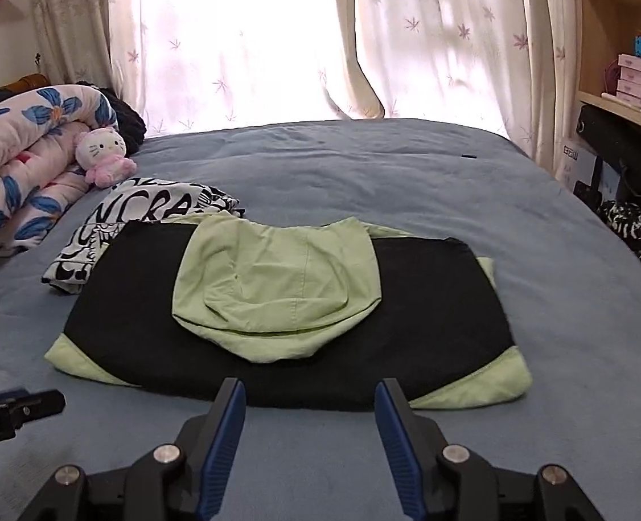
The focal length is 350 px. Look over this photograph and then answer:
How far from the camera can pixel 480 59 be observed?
3.505 ft

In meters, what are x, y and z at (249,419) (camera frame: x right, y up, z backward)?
(-0.066, -0.146, -0.295)

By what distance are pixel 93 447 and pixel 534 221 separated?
0.766 meters

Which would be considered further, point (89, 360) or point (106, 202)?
point (106, 202)

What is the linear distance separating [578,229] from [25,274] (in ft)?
3.740

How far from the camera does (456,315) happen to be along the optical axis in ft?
1.227

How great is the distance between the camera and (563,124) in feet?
3.499

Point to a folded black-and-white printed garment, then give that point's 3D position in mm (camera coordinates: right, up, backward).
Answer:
(102, 228), at (-398, 68, -550)

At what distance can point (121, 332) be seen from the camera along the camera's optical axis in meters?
0.371

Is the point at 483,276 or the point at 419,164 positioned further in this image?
the point at 419,164

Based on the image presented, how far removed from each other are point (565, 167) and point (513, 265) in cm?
99.8

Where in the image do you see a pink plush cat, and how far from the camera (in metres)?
(104, 155), 0.854 metres

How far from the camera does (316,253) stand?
482 mm

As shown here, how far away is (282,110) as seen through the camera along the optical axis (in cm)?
126.3

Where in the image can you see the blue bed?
[565,417]

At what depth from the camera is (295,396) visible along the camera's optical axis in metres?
0.308

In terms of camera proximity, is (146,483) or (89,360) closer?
(146,483)

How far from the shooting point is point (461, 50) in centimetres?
110.3

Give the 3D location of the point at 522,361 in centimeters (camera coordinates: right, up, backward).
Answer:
(21.1, -9.9, -30.7)

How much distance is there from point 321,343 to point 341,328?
3.1cm
